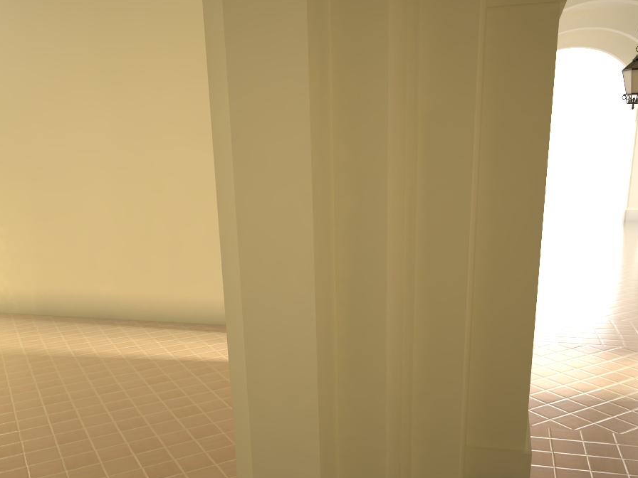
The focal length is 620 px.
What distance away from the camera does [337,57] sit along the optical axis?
293 cm

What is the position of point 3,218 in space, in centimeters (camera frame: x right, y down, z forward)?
(-551, -35, 1120)

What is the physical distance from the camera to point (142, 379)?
7.74m

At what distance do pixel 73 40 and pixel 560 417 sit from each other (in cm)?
893

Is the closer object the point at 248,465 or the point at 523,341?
the point at 248,465

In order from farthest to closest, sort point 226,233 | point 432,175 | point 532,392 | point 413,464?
point 532,392
point 413,464
point 432,175
point 226,233

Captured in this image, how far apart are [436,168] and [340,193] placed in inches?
33.4

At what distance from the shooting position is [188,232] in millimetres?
10239

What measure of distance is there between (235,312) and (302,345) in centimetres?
59

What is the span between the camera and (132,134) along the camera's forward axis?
1027 cm

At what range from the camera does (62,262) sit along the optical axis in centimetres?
1100

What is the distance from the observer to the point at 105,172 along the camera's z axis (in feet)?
34.5

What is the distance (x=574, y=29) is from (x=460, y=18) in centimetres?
1884

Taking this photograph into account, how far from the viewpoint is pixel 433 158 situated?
361 centimetres

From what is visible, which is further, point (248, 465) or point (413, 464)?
point (413, 464)

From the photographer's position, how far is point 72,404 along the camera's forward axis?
6963 millimetres

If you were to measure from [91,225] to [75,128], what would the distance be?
5.09ft

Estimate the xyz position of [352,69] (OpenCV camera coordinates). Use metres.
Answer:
(0.15, -0.74, 2.92)

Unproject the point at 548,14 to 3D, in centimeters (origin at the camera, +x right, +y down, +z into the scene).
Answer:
(147, -142, 428)

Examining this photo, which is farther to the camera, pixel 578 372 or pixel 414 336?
pixel 578 372

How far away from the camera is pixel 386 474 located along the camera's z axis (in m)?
3.14

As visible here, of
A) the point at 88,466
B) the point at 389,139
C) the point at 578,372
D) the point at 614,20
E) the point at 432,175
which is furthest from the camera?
the point at 614,20

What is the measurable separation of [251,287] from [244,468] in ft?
3.95
